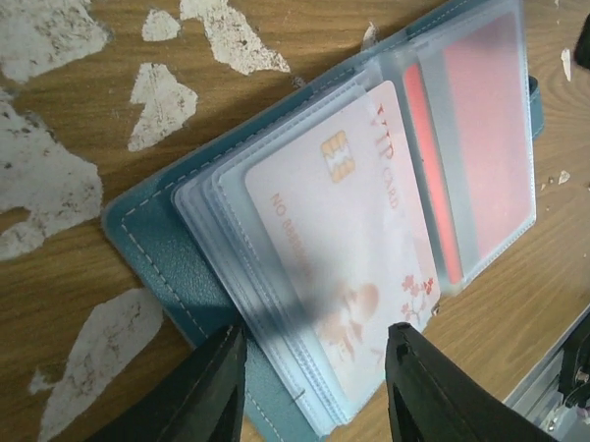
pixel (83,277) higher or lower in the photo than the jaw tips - Higher
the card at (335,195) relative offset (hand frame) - Right by 0.5cm, up by 3.2cm, forward by 2.1cm
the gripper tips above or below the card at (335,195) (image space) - Below
